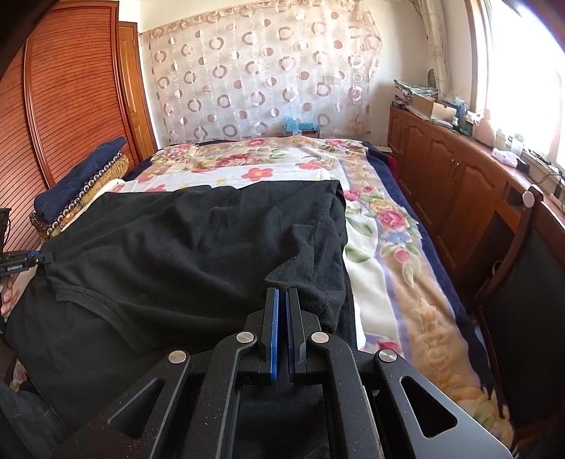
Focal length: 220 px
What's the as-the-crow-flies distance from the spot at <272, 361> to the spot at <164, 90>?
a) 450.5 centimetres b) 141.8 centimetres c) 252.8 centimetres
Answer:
c
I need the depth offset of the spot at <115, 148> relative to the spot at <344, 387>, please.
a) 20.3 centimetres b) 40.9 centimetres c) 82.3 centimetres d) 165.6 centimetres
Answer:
b
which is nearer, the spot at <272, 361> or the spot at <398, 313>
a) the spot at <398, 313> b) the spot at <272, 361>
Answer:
b
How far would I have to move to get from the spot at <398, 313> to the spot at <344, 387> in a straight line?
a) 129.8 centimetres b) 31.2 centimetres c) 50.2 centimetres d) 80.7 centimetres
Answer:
c
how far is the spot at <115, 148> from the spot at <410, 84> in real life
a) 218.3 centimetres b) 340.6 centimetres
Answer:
a
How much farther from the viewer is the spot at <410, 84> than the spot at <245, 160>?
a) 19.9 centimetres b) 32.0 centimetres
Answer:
a
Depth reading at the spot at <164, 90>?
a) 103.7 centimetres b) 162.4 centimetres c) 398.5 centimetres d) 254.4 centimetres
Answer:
b
